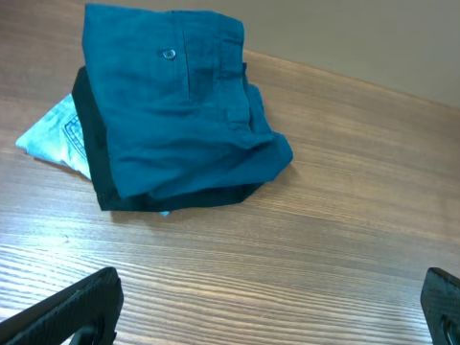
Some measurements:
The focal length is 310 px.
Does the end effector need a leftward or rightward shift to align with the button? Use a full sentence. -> To line up with the button, the gripper must shift left.
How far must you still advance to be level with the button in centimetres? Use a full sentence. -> The along-axis distance from the fingertips to the button works out to 37.1 cm.
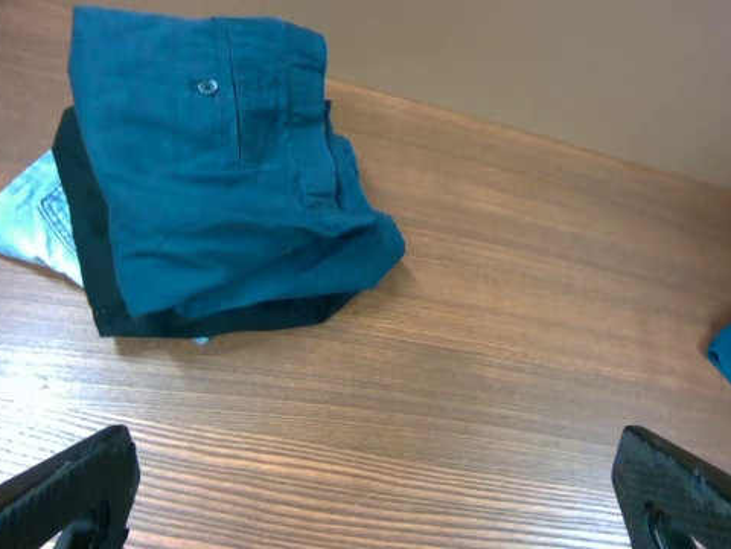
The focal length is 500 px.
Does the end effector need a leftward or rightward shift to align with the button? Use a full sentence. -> To line up with the button, the gripper must shift left.
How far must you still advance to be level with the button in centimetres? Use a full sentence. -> The along-axis distance from the fingertips to the button works out to 36.9 cm.
